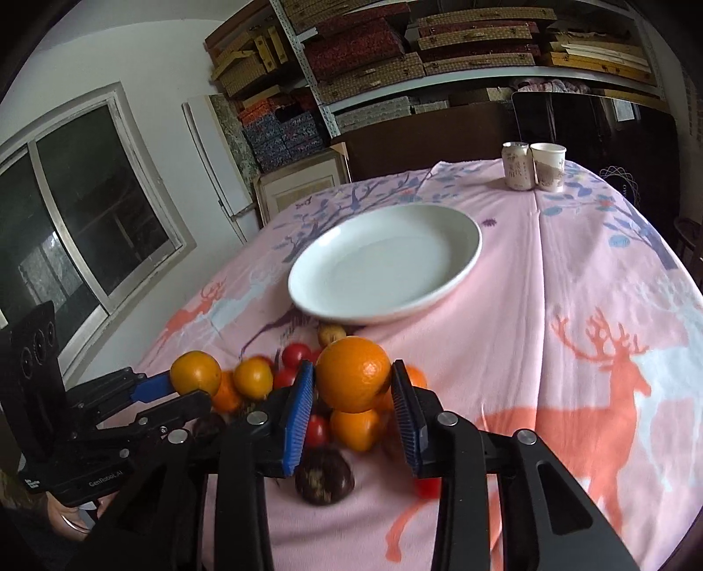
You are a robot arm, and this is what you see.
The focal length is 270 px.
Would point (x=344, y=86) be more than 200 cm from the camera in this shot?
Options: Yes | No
No
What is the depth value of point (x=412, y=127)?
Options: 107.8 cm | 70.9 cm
107.8 cm
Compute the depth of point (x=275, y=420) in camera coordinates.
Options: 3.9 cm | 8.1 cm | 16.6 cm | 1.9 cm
8.1 cm
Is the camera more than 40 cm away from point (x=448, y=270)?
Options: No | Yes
No
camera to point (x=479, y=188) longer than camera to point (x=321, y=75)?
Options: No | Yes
No
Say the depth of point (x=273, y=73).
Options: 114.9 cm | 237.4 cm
114.9 cm
